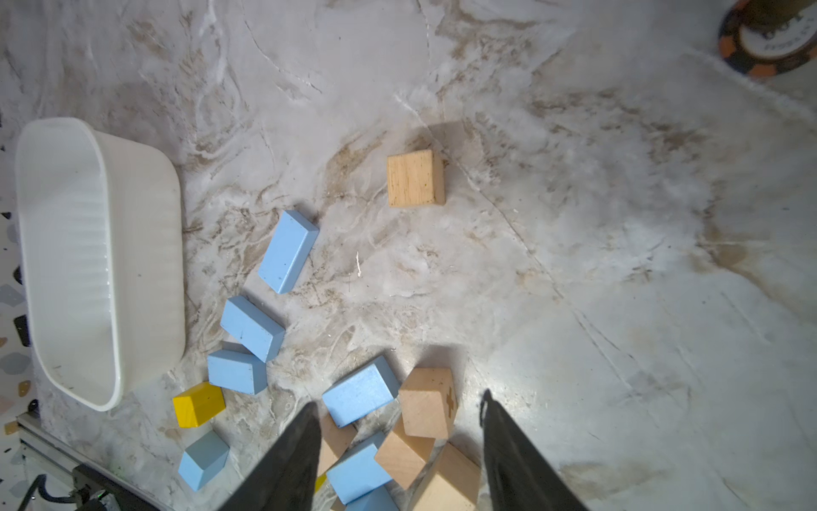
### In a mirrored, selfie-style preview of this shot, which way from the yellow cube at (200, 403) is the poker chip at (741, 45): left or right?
left

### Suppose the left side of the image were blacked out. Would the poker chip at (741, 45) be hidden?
no

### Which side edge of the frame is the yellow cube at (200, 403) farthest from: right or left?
right

